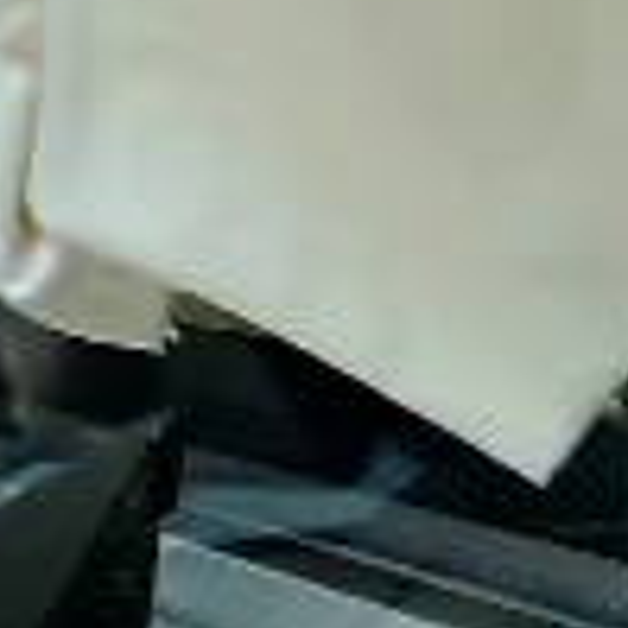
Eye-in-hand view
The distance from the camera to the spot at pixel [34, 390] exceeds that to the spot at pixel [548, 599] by 12.3 centimetres.
